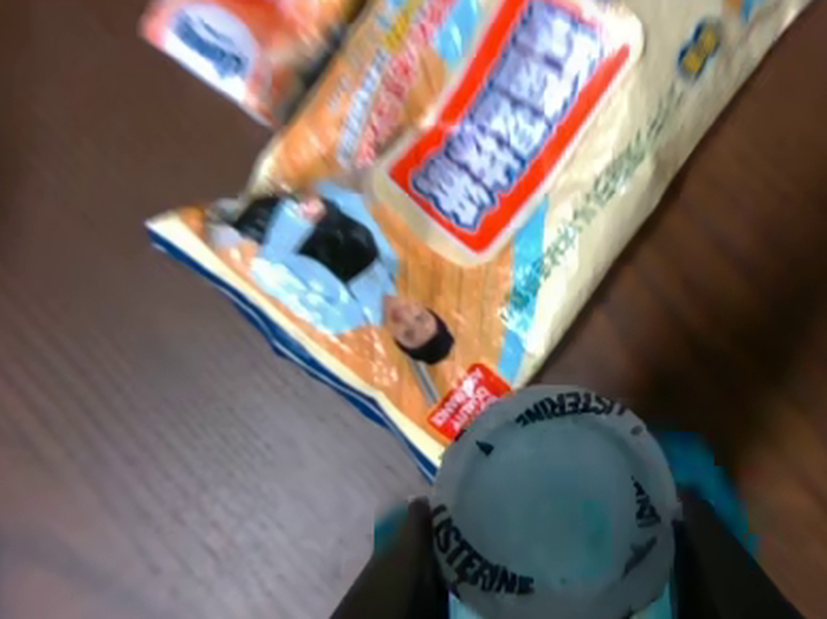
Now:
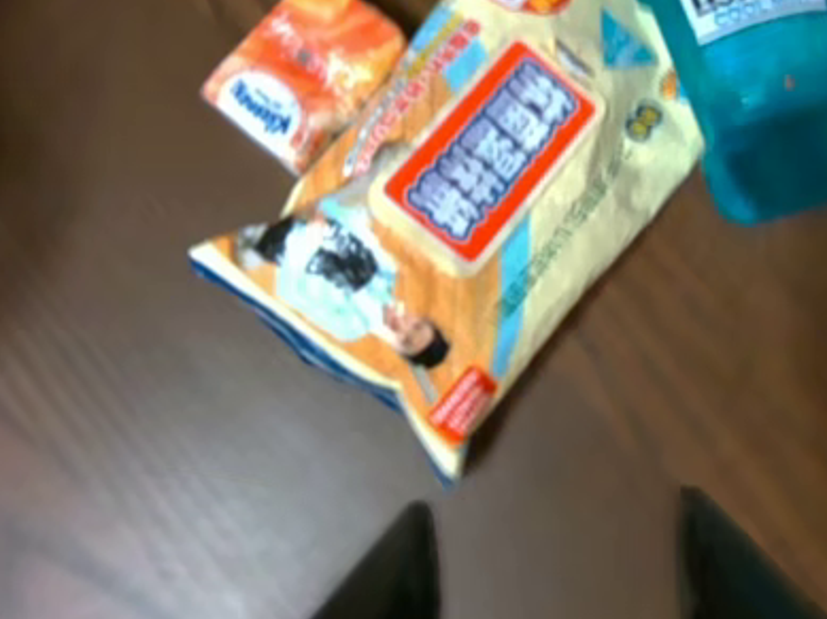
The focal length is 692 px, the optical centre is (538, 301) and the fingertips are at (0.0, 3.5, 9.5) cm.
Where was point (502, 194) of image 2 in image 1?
[519, 174]
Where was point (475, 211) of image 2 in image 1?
[486, 197]
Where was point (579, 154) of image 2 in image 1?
[610, 112]
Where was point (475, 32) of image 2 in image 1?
out of view
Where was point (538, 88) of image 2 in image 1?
[554, 35]
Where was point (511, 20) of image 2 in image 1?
out of view
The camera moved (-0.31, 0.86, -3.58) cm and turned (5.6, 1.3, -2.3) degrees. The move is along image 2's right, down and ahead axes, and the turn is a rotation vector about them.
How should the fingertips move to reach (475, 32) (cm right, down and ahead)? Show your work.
Match in image 1: out of view, so can't triangulate
Depth ≈ 26.8 cm
Right of the camera = (x - centre x) * depth / focal length = (475 - 538) * 26.8 / 692 = -2.4 cm
Down from the camera = (y - centre y) * depth / focal length = (32 - 301) * 26.8 / 692 = -10.4 cm
From the fingertips = (right, down, depth) - fingertips = (-2.4, -10.4, 26.8) - (0.0, 3.5, 9.5) = (-2.4, -13.9, 17.3) cm
If I closed now, would that point be between the fingertips? no
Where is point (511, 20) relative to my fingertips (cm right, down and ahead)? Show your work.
Match in image 1: out of view, so can't triangulate
Depth ≈ 27.1 cm
Right of the camera = (x - centre x) * depth / focal length = (511 - 538) * 27.1 / 692 = -1.1 cm
Down from the camera = (y - centre y) * depth / focal length = (20 - 301) * 27.1 / 692 = -11.0 cm
From the fingertips = (right, down, depth) - fingertips = (-1.1, -11.0, 27.1) - (0.0, 3.5, 9.5) = (-1.1, -14.5, 17.6) cm
If I closed now, would that point be between the fingertips? no
